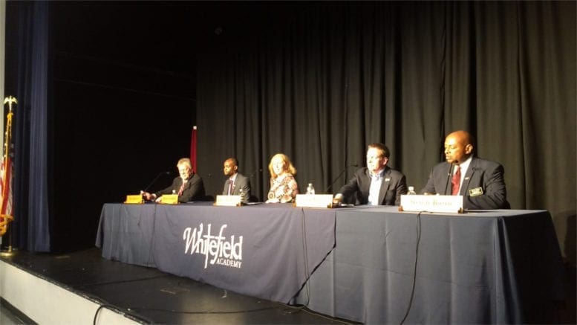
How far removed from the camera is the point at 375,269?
5.74ft

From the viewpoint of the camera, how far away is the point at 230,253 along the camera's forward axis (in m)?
2.43

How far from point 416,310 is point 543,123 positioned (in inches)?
83.3

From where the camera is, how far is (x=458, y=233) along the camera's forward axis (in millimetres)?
1499

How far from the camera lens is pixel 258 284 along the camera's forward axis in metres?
2.26

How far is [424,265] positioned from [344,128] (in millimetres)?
2858

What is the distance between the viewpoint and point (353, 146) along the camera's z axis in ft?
13.9

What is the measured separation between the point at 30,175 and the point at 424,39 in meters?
4.57

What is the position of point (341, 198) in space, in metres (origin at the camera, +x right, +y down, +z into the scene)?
(0.35, 0.23, 2.51)

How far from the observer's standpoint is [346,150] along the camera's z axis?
432 centimetres

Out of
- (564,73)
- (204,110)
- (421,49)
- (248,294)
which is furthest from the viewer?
(204,110)

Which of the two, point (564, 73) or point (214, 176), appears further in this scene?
point (214, 176)

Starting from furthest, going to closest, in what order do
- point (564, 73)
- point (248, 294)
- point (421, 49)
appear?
point (421, 49)
point (564, 73)
point (248, 294)

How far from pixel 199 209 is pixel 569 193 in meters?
2.61

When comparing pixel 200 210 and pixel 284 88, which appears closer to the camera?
pixel 200 210

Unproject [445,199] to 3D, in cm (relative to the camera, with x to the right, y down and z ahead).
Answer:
(67, 16, 164)

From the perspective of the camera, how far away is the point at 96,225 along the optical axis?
20.9ft

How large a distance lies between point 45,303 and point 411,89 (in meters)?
3.52

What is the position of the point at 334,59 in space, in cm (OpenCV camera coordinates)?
(54, -121, 453)

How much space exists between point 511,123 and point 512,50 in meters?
0.58

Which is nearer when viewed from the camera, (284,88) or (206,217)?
(206,217)

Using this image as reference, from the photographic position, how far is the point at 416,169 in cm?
366

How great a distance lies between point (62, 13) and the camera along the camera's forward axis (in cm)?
480
